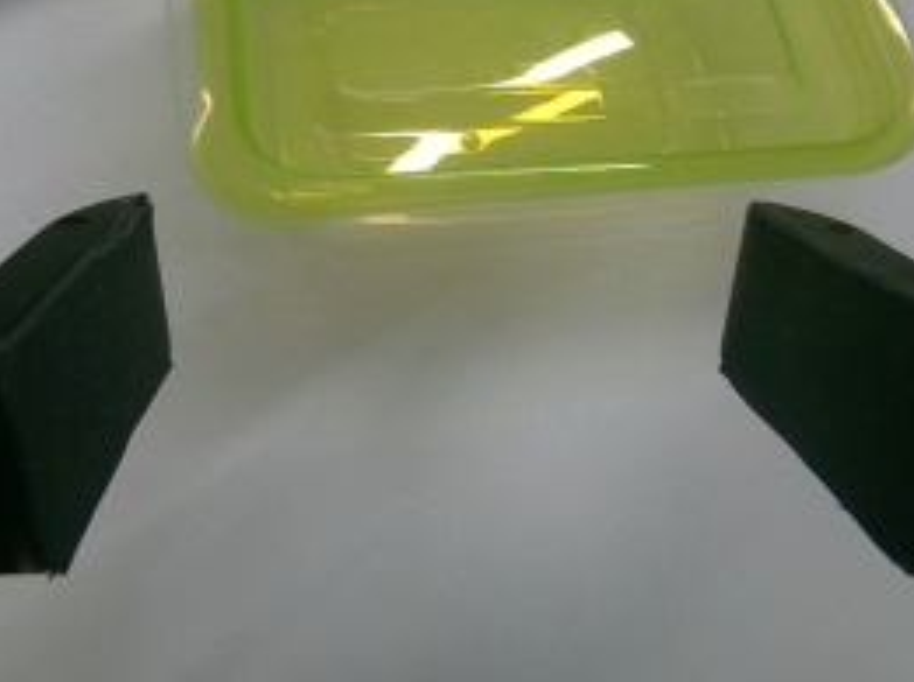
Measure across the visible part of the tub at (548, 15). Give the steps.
Real size ≈ 15.0 cm
Opposite edges: (194, 33), (905, 33)
Size in the image = 905 − 194 = 711 px
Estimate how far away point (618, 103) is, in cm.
20.9
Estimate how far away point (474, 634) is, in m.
0.157
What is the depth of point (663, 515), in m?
0.171
